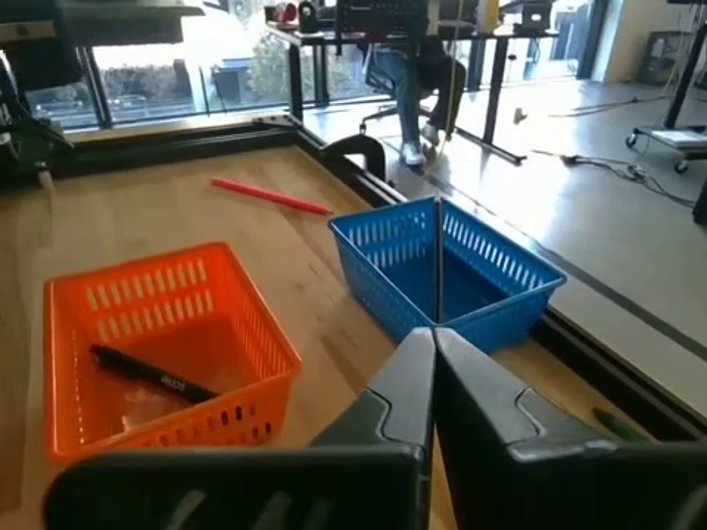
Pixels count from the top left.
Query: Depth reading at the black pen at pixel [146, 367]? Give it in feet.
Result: 1.0 feet
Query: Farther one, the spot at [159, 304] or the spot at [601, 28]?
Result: the spot at [601, 28]
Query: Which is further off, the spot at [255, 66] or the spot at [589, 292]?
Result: the spot at [255, 66]
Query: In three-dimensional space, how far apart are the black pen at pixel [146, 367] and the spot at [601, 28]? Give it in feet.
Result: 18.6 feet
